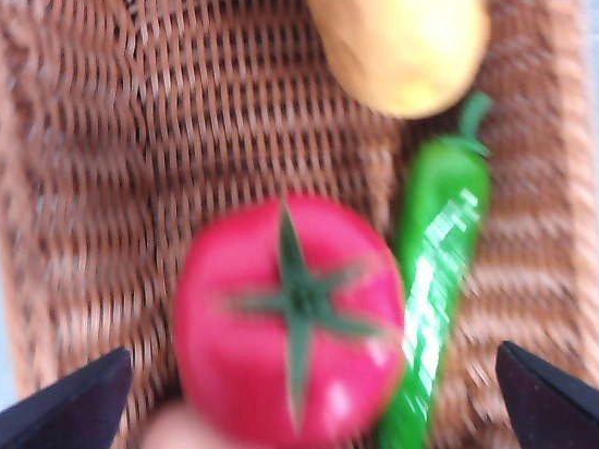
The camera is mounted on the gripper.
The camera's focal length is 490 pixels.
Q: Identify whichever of the yellow-orange fruit near [401, 36] and the tomato near [286, 322] lies farther from the camera.
A. the tomato
B. the yellow-orange fruit
A: B
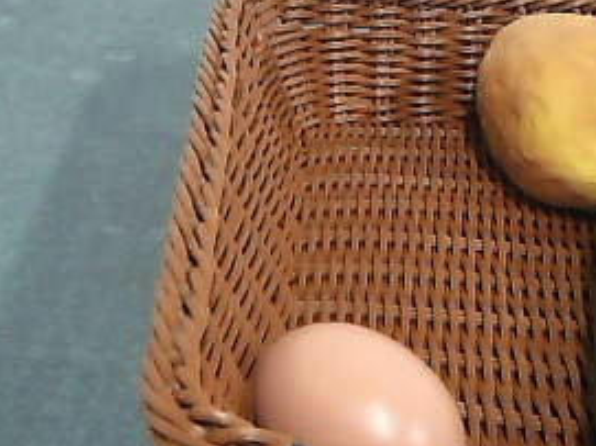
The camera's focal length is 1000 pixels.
Q: Identify whichever of the orange-yellow fruit near [568, 110] and the pale egg near [359, 398] lies farther from the camera.
A. the orange-yellow fruit
B. the pale egg
A: A
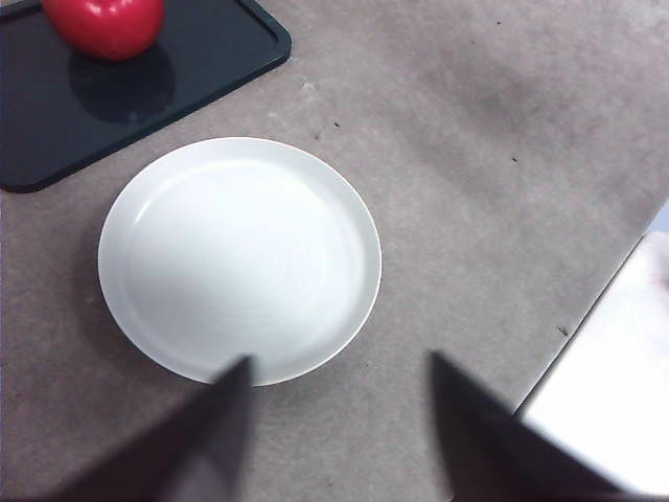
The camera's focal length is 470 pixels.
Q: Identify whichever of the plate near [240, 260] and the point at [384, 178] lies farther from the camera.
A. the plate near [240, 260]
B. the point at [384, 178]
A: B
